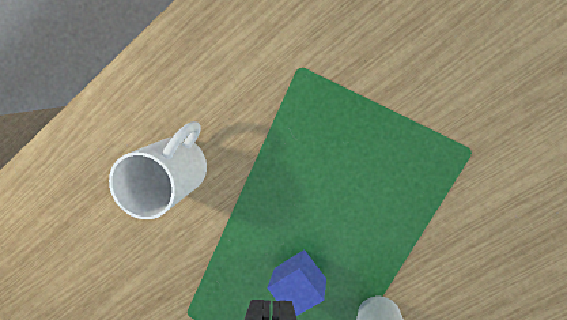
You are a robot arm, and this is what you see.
**Question:** The mug at (151, 181) — depth? Reply in plain English.
**Answer:** About 45.6 centimeters.

**Question:** Let me know the depth of the block at (298, 282). Reply in plain English.
**Answer:** The camera is 42.4 centimeters from the block at (298, 282).

**Question:** Would you say the spot at (505, 285) lies more than 100 centimeters from where the camera is? Answer yes or no.
**Answer:** no

**Question:** Is the spot at (369, 145) or is the spot at (33, 221) the farther one from the camera? Reply in plain English.
**Answer:** The spot at (33, 221) is farther.

